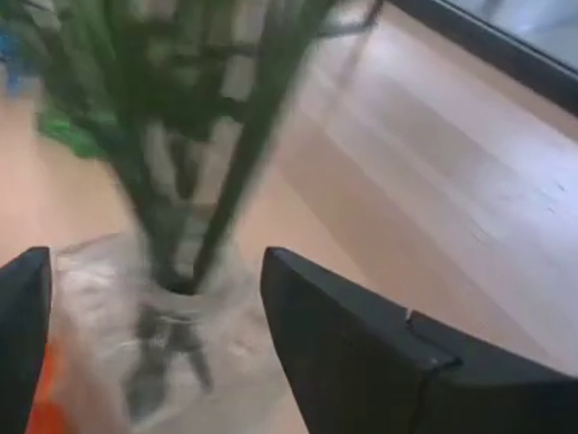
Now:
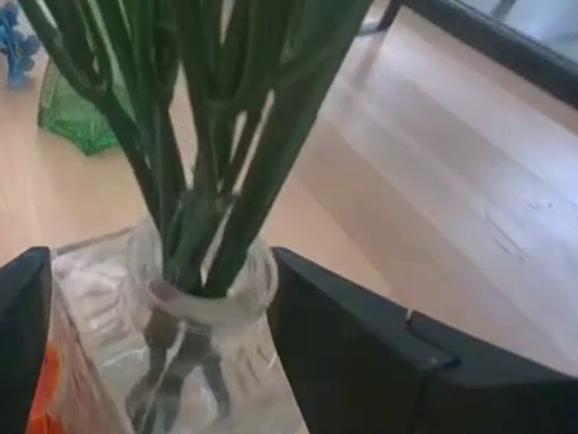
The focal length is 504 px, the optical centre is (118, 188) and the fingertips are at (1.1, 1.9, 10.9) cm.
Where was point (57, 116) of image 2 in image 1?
[53, 122]
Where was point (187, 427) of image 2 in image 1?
[173, 406]
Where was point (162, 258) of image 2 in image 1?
[146, 262]
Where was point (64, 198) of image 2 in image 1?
[62, 201]
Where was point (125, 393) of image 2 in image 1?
[118, 378]
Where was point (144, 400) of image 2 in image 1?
[135, 384]
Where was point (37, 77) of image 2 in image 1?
[33, 84]
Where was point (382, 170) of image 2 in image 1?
[364, 166]
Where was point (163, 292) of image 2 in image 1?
[148, 288]
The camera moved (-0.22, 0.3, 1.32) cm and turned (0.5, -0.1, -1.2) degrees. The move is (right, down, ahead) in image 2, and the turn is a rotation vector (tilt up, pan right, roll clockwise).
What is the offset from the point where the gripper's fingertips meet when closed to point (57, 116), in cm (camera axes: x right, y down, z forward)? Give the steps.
Same point in image 1: (53, 122)
Lens distortion: small
Without the rotation = (53, 122) rotated by (-0.5, 0.1, 1.2) degrees = (55, 125)
Parallax in y = 125 - 116 = 9 px, too small to triangulate
Depth: about 26.0 cm
Right of the camera = (x - centre x) * depth / focal length = (57 - 118) * 26.0 / 504 = -3.1 cm
Down from the camera = (y - centre y) * depth / focal length = (116 - 188) * 26.0 / 504 = -3.7 cm
Offset = (right, down, depth) - fingertips = (-3.1, -3.7, 26.0) - (1.1, 1.9, 10.9) = (-4.2, -5.6, 15.1) cm
Between the fingers? no
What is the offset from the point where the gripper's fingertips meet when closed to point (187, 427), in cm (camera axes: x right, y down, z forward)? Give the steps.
Same point in image 1: (173, 406)
Lens distortion: small
Without the rotation = (173, 406) rotated by (-0.5, 0.1, 1.2) degrees = (169, 412)
Parallax in x = 169 - 187 = -18 px
Pixels from centre = 169 - 118 = 51 px
Depth = (focal length * move right - pixels from centre * move ahead) / parallax = (504 * (-0.22) - 51 * 1.32) / (-18) = (-110.88 - 67.32) / (-18) = -178.2 / (-18) = 9.9 cm
Right of the camera = (x - centre x) * depth / focal length = (187 - 118) * 9.9 / 504 = 1.4 cm
Down from the camera = (y - centre y) * depth / focal length = (427 - 188) * 9.9 / 504 = 4.7 cm
Offset = (right, down, depth) - fingertips = (1.4, 4.7, 9.9) - (1.1, 1.9, 10.9) = (0.3, 2.8, -1.0) cm
Between the fingers? no
